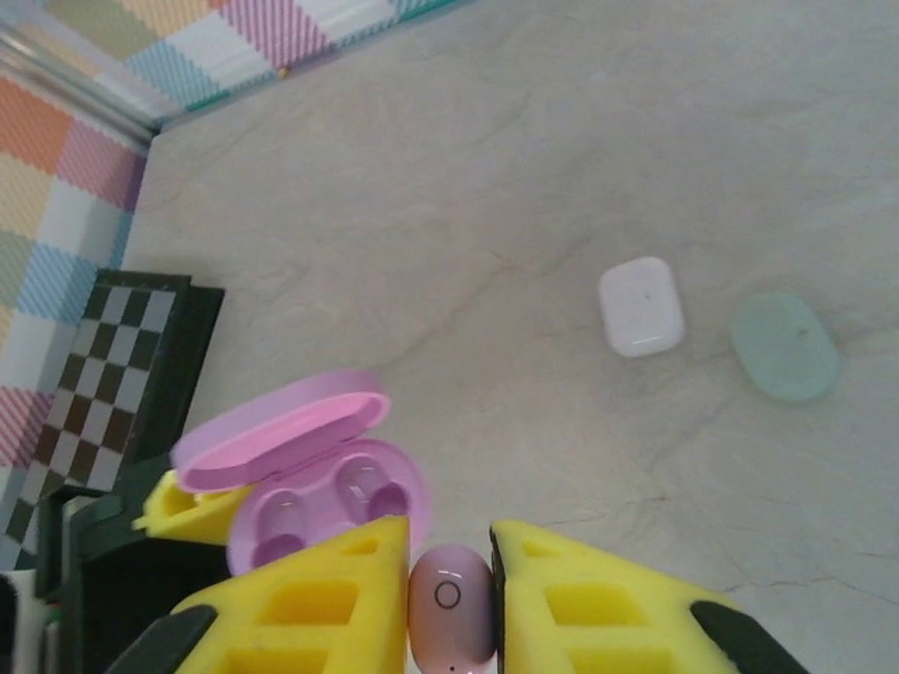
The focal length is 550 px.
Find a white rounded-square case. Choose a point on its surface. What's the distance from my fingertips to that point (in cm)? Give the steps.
Where the fingertips would meet: at (451, 547), depth: about 9.3 cm
White rounded-square case: at (641, 306), depth: about 32.7 cm
Forward = object depth - fingertip depth = 32.7 - 9.3 = 23.4 cm
Right of the fingertips: about 11.6 cm
Down from the fingertips: about -5.4 cm
Straight-line distance = sqrt(forward^2 + right^2 + down^2) = sqrt(23.4^2 + 11.6^2 + (-5.4)^2) = 26.7 cm
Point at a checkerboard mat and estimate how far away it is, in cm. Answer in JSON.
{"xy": [134, 351], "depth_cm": 54.5}
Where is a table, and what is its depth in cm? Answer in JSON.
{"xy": [562, 141], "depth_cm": 41.0}
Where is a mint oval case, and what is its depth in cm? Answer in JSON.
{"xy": [784, 346], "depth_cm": 28.1}
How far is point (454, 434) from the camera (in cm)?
39.0
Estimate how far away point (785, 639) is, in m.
0.268
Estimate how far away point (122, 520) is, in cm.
16.6
